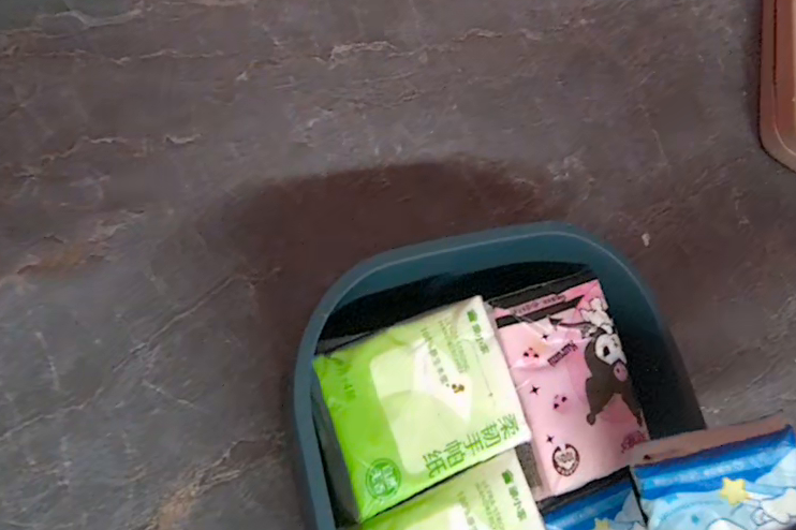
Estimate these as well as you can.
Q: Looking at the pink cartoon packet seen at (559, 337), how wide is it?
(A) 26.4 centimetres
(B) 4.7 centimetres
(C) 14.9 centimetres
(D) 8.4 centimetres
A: B
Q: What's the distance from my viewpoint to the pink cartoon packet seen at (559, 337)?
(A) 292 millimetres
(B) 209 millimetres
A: A
